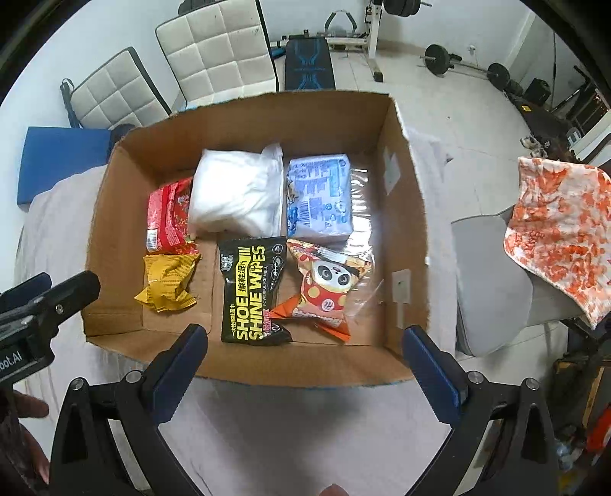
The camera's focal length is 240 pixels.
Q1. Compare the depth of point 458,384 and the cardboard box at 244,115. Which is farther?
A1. cardboard box at 244,115

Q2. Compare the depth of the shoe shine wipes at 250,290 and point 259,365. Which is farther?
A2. shoe shine wipes at 250,290

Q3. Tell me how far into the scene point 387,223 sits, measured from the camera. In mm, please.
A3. 242

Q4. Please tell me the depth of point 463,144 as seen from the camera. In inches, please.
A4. 42.2

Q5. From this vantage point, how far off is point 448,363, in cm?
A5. 7.3

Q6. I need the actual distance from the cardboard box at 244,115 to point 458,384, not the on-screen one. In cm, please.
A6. 27.8

